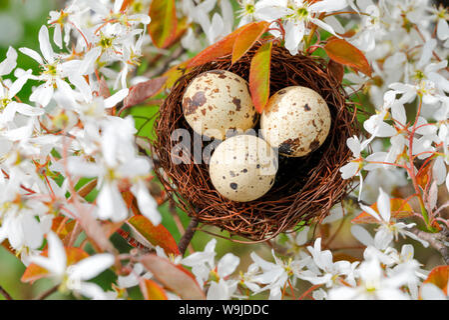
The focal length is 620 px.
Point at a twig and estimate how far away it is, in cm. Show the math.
Pixel: (188, 235)
Edges: (180, 252), (196, 218)
Size in pixels = √((196 - 180)² + (252 - 218)²) = 38 px
True size ≈ 1.4 cm
Distance from the camera = focal length × true size / size in pixels = 620 × 1.4 / 38 = 22.8 cm
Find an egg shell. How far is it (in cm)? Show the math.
Pixel: (219, 104)
Edges: (183, 97), (256, 113)
Size in pixels = √((256 - 183)² + (113 - 97)²) = 75 px
True size ≈ 2.9 cm
Distance from the camera = focal length × true size / size in pixels = 620 × 2.9 / 75 = 24.0 cm
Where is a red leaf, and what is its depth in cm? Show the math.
Pixel: (260, 76)
Edges: (257, 111), (263, 44)
Size in pixels = √((263 - 257)² + (111 - 44)²) = 67 px
True size ≈ 2.4 cm
Distance from the camera = focal length × true size / size in pixels = 620 × 2.4 / 67 = 22.2 cm
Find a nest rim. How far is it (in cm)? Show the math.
Pixel: (279, 198)
Edges: (168, 192), (355, 118)
Size in pixels = √((355 - 168)² + (192 - 118)²) = 201 px
True size ≈ 7.8 cm
Distance from the camera = focal length × true size / size in pixels = 620 × 7.8 / 201 = 24.1 cm
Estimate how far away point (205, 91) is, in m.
0.23
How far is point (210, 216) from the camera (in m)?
0.23
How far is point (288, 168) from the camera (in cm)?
25.3
